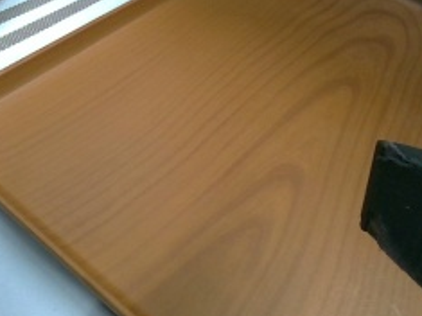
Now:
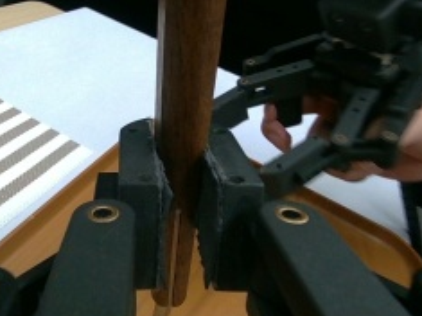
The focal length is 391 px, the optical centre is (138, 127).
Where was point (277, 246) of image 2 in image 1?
on the gripper
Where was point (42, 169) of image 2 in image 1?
out of view
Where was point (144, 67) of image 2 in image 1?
out of view
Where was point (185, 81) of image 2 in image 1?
moved
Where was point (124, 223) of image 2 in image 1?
on the gripper
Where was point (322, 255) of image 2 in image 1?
on the gripper
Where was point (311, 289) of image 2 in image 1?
on the gripper
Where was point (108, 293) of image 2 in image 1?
on the gripper
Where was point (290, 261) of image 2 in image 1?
on the gripper
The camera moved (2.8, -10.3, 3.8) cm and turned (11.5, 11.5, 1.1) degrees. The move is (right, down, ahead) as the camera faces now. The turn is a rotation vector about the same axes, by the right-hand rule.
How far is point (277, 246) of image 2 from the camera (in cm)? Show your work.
Same point in image 1: it moves with the camera, so can't triangulate
Depth by eye ≈ 6.4 cm
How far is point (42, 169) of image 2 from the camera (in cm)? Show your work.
Same point in image 1: out of view, so can't triangulate
Depth by eye ≈ 31.6 cm
